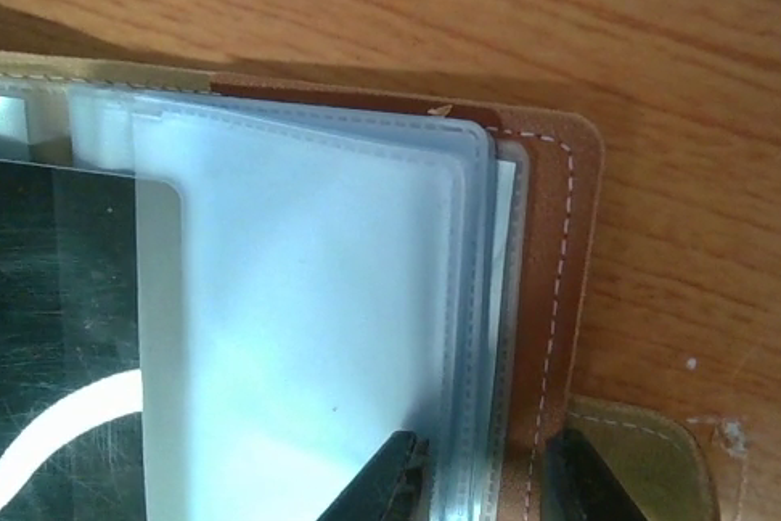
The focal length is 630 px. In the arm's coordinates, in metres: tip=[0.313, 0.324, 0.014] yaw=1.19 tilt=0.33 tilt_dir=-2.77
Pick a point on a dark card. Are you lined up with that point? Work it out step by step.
Dark card: pixel (49, 341)
Where the gripper would land: (492, 455)
Offset right in the picture ~ -0.074 m
Offset up in the picture ~ 0.015 m
Picture right, in the arm's axes = (cos(yaw), sin(yaw)) = (cos(1.19), sin(1.19)) = (0.372, 0.928)
Picture up, in the arm's axes = (-sin(yaw), cos(yaw)) = (-0.928, 0.372)
Move = offset right * picture right + offset up * picture up = -0.074 * (0.372, 0.928) + 0.015 * (-0.928, 0.372) = (-0.041, -0.063) m
New position = tip + move = (0.313, 0.324) + (-0.041, -0.063) = (0.272, 0.261) m
Length of the move = sqrt((-0.041)**2 + (-0.063)**2) = 0.075 m
Lined up (within 0.02 m)? 0.075 >= 0.02, so no
